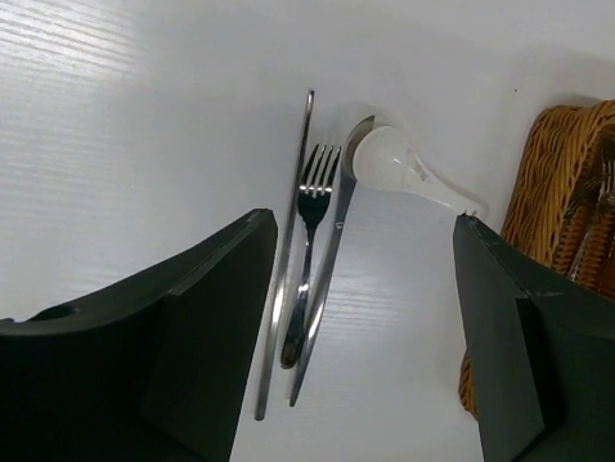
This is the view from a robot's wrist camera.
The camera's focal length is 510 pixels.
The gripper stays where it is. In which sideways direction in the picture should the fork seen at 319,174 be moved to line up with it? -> right
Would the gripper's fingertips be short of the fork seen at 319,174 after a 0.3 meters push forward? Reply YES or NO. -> NO
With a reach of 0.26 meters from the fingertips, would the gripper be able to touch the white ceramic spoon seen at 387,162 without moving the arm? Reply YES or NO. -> YES
